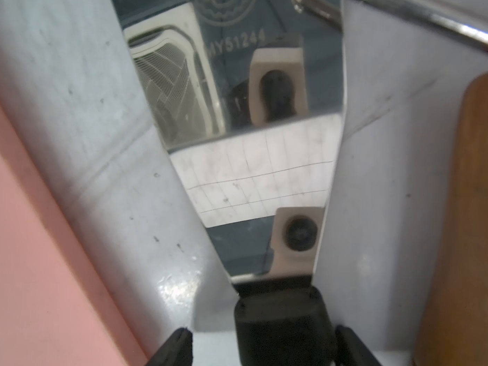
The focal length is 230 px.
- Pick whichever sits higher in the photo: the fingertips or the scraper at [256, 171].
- The scraper at [256, 171].
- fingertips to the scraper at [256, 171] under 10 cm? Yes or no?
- Yes.
